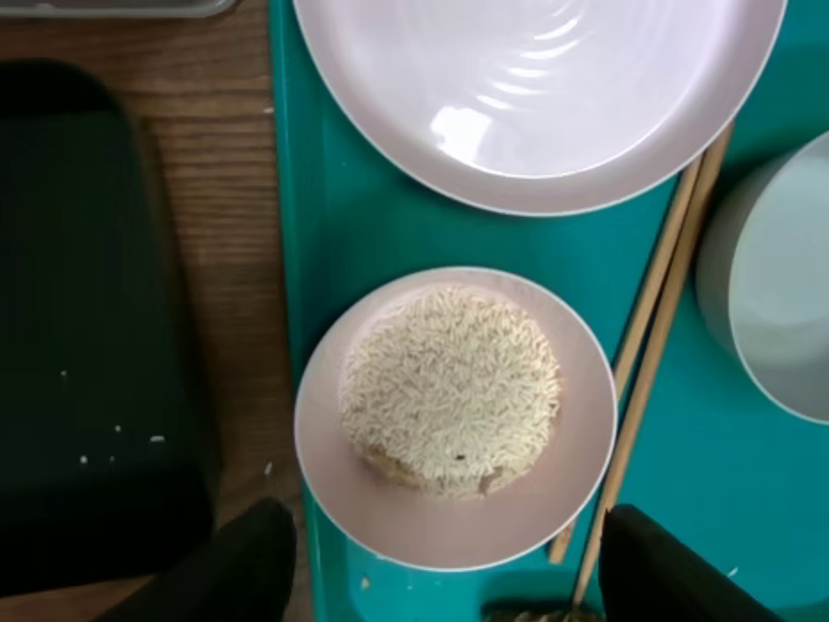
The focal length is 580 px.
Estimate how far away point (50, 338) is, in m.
0.235
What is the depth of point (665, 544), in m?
0.077
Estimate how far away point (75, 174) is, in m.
0.223
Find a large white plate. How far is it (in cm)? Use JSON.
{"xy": [542, 104], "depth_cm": 23.3}
